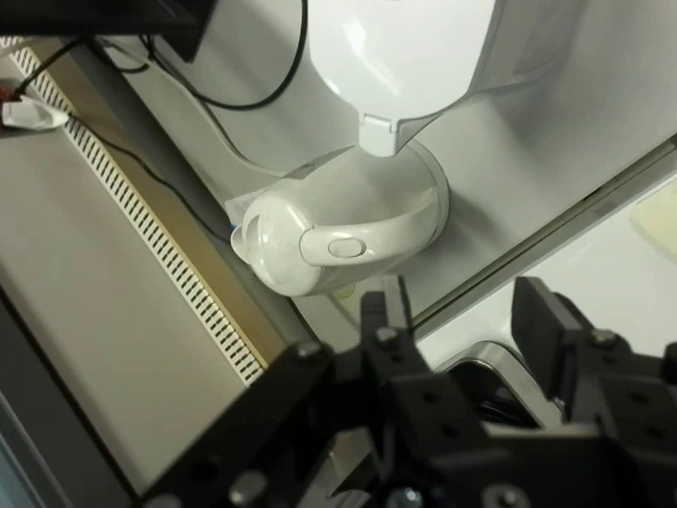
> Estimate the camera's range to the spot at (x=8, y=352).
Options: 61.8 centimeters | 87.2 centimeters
61.8 centimeters
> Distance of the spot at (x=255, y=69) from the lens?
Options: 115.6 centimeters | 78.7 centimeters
78.7 centimeters
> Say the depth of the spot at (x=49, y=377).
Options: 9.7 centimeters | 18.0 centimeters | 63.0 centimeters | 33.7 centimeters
63.0 centimeters
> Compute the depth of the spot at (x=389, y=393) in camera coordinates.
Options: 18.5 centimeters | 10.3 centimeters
10.3 centimeters
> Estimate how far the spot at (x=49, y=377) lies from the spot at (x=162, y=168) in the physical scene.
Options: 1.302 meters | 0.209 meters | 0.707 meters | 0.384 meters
0.384 meters
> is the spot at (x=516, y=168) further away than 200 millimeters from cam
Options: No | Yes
Yes
